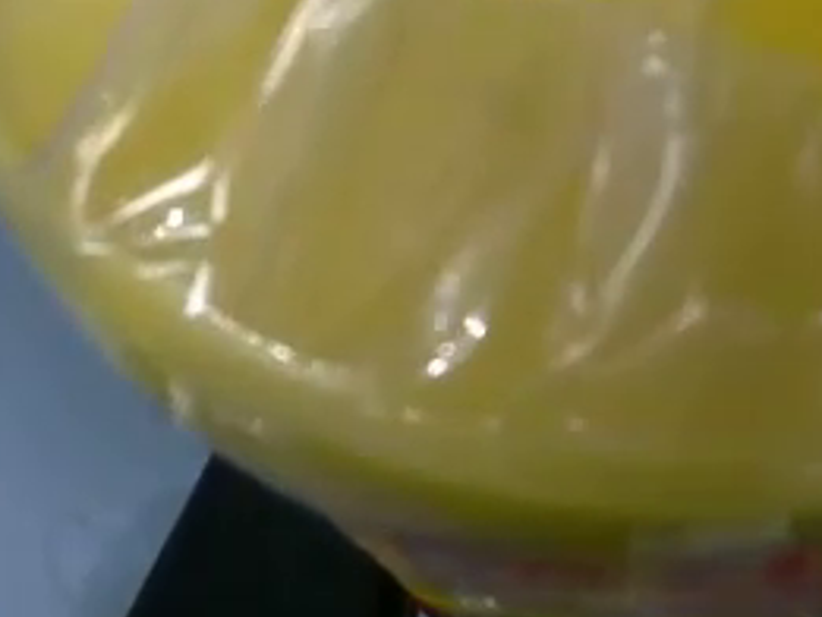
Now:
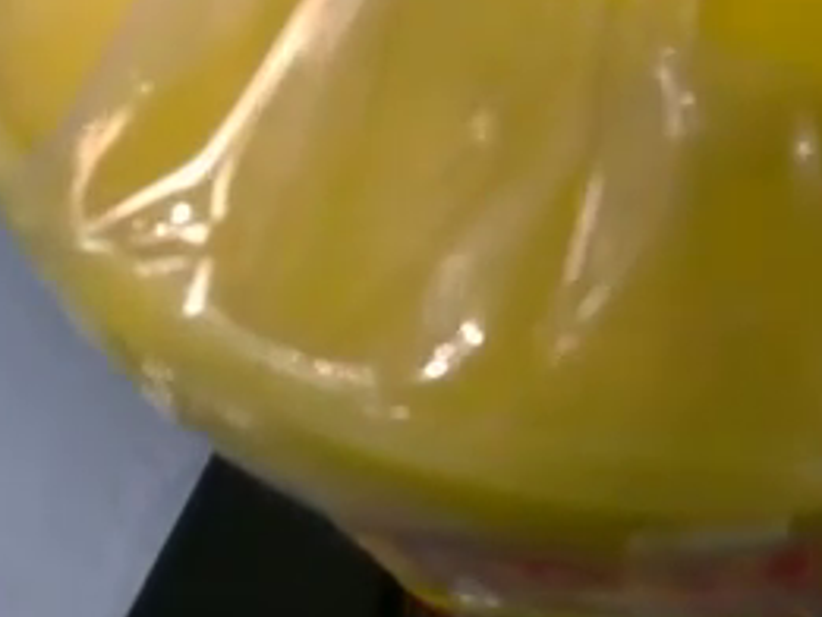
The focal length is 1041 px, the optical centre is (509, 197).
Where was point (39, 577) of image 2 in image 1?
out of view
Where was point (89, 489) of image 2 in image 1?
out of view
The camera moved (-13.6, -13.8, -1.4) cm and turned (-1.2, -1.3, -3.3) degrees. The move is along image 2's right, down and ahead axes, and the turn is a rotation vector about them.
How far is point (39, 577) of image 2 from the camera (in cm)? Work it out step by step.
Same point in image 1: out of view, so can't triangulate
Estimated depth: about 119.7 cm
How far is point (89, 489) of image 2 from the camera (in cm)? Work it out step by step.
Same point in image 1: out of view, so can't triangulate
Estimated depth: about 124.3 cm
